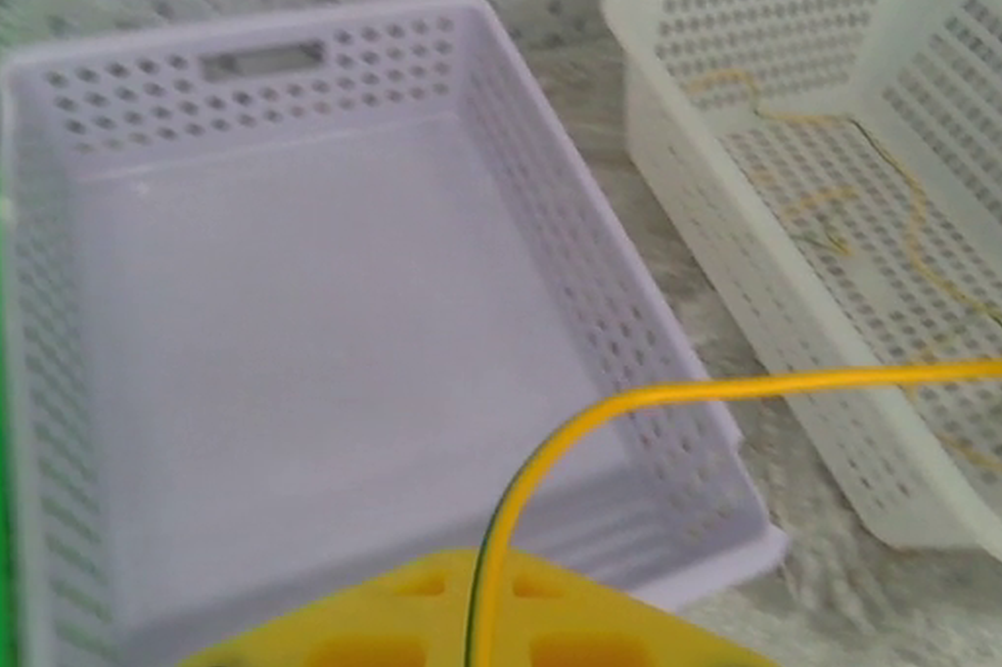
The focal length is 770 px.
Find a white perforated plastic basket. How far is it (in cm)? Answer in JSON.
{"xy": [323, 268], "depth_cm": 41.6}
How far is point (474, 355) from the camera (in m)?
0.396
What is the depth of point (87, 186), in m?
0.429
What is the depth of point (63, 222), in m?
0.396
